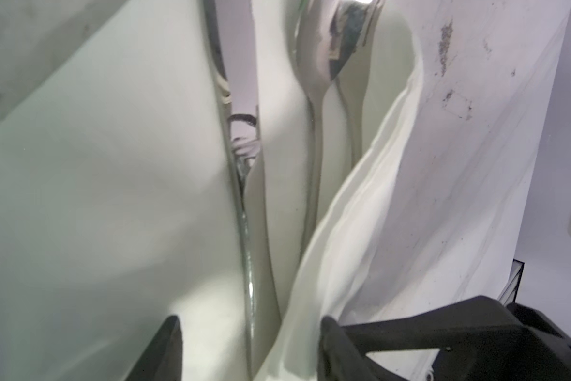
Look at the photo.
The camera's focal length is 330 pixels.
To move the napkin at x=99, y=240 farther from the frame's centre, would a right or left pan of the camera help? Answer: Right.
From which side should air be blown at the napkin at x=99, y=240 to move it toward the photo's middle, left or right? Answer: Left.
